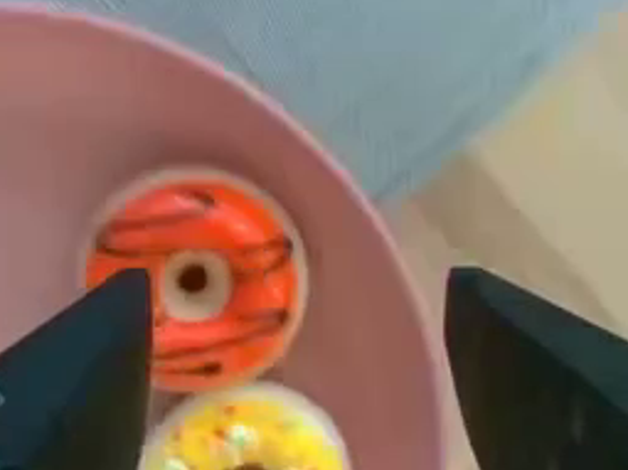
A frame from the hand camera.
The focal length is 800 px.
In terms of distance to the camera, which is greater: the orange dark-striped donut at x=190, y=279 or the surface at x=616, y=131? -> the surface at x=616, y=131
In terms of distance to the camera, which is greater: the surface at x=1, y=264 or the surface at x=592, y=227? -> the surface at x=592, y=227
In terms of distance to the camera, which is greater: the surface at x=299, y=375 or the surface at x=141, y=200? -> the surface at x=299, y=375
What's the z-distance of the surface at x=247, y=35 from the camera (cm)? No need to be exact. -> 19 cm
What's the depth of the surface at x=380, y=33 in this frame (cm)? No need to be exact. -> 19 cm
How much is the distance from the orange dark-striped donut at x=190, y=279 to the surface at x=299, y=375 (cm)? No need to be exact. -> 4 cm
